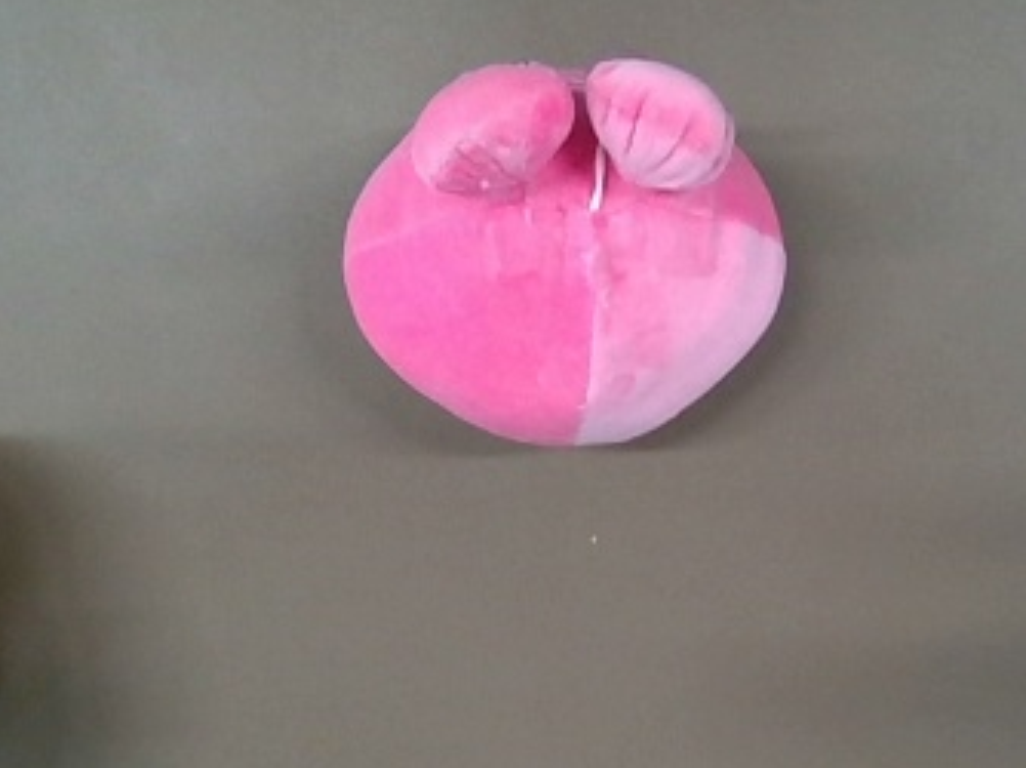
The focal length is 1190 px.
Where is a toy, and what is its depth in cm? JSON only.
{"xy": [563, 265], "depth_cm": 45.2}
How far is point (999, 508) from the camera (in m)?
0.598
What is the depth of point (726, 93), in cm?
56.2
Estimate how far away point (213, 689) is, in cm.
62.5
